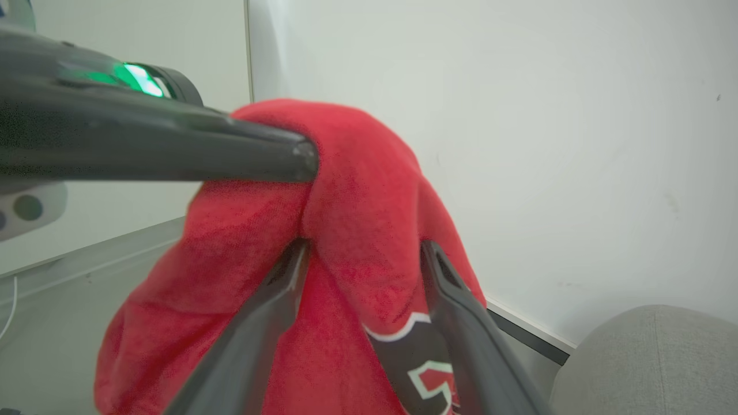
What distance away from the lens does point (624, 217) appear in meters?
0.47

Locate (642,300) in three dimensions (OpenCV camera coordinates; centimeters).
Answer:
(50.1, 17.2, 48.9)

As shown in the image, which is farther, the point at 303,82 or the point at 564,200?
the point at 303,82

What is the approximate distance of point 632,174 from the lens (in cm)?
44.3

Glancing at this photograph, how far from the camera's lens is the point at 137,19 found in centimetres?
58.6

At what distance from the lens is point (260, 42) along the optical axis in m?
0.91

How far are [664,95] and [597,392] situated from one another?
1.374 ft

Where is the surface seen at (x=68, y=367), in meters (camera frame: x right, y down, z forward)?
(-0.549, 0.298, 0.489)

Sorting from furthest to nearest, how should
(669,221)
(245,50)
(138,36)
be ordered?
(245,50) → (138,36) → (669,221)

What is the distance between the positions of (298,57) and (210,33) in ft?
0.78

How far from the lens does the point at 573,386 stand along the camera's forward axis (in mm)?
370

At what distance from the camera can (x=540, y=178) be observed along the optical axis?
0.54 m

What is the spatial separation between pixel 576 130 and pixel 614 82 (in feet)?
0.28

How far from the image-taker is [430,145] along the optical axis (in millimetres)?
661

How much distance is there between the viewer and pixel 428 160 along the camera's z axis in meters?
0.68

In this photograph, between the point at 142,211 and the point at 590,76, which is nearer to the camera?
the point at 590,76

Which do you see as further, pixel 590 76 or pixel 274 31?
pixel 274 31

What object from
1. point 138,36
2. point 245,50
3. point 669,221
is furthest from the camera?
point 245,50

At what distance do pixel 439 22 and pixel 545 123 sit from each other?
0.28m

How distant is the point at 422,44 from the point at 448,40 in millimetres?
59

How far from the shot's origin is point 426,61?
0.60 metres

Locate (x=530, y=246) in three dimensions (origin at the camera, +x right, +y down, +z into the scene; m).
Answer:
(0.346, 0.085, 0.591)

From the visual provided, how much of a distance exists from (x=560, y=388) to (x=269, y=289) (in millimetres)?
518
